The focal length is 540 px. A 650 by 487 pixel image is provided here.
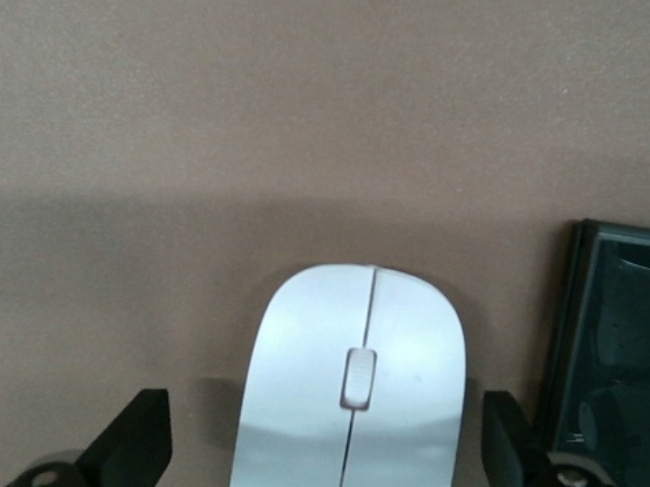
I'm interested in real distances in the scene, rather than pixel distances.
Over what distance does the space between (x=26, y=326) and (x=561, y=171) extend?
158 millimetres

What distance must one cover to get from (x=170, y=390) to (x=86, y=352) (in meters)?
0.027

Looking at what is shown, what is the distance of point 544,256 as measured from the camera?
14.3cm

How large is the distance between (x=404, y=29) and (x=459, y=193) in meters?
0.046

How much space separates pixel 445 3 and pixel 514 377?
104mm

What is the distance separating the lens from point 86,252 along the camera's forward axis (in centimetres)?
15.6

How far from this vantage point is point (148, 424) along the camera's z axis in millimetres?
141

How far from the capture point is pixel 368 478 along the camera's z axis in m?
0.131

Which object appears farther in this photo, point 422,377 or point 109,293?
point 109,293

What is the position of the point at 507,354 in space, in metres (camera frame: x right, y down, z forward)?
(0.051, 0.031, 0.148)

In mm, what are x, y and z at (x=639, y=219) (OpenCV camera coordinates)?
(86, -7, 139)

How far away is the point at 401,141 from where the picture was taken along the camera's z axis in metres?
0.143

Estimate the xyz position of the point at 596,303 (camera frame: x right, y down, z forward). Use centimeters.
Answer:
(6.9, 1.5, 13.0)

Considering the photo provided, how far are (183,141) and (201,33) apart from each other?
0.029m

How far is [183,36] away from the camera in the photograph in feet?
0.476

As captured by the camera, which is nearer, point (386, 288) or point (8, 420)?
point (386, 288)

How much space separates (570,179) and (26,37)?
153 mm

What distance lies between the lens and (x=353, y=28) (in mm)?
140

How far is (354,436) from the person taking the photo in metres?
0.131

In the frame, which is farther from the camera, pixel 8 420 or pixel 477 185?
pixel 8 420

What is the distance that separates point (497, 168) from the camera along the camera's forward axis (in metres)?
0.141
